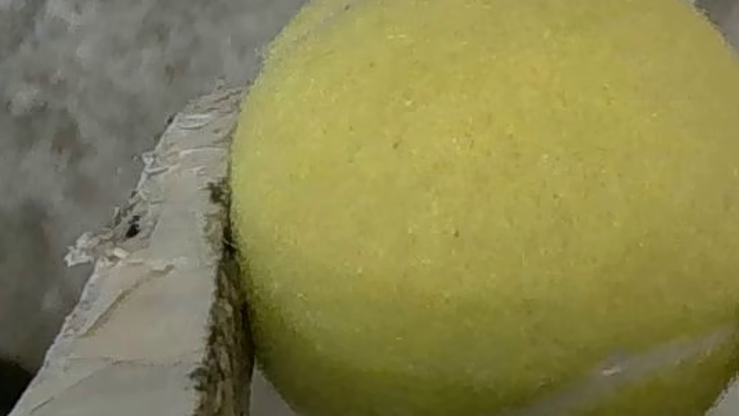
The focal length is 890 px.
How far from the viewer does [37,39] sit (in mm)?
592

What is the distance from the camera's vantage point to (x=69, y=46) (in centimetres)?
58.9

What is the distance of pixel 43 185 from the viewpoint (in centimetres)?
59.7

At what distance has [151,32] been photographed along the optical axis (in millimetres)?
581

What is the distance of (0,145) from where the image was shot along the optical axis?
599 mm

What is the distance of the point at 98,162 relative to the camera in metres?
0.59
